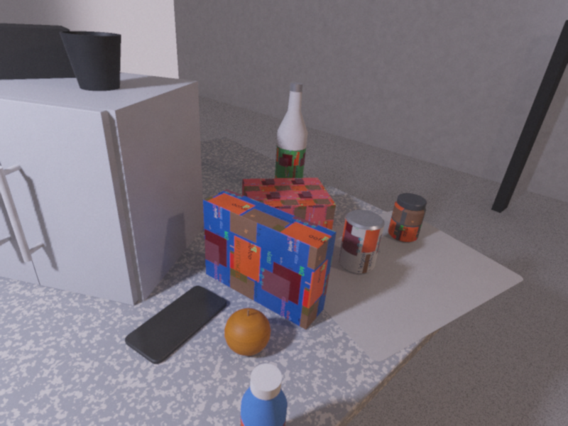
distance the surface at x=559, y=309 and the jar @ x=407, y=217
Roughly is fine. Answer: roughly 1379 millimetres
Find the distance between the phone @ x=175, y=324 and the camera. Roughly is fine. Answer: roughly 564 millimetres
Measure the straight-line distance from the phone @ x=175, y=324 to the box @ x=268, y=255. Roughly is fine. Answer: roughly 181 millimetres
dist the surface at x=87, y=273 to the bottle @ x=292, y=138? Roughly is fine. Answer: roughly 525 millimetres
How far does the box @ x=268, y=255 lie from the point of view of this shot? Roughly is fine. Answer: roughly 567 millimetres
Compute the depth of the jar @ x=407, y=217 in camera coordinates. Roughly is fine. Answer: roughly 800 millimetres
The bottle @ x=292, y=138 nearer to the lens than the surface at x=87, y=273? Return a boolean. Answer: false
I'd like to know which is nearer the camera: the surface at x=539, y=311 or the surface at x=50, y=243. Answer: the surface at x=50, y=243
